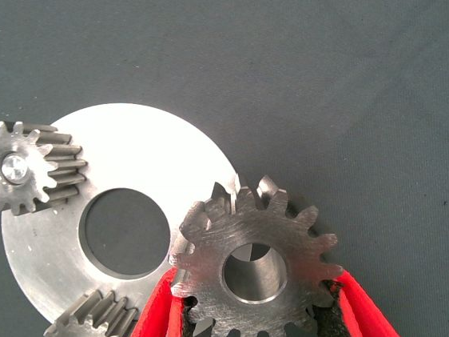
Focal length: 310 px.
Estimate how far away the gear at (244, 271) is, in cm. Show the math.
Actual span ≈ 4.0 cm
Endpoints: (193, 322), (312, 206)
Span in the image = √((312 − 193)² + (322 − 206)²) = 166 px
Depth = focal length × actual span ÷ span in the image = 310 × 4.0 ÷ 166 = 7.5 cm
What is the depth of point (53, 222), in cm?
16.2
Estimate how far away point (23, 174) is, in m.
0.13
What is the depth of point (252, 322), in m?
0.08
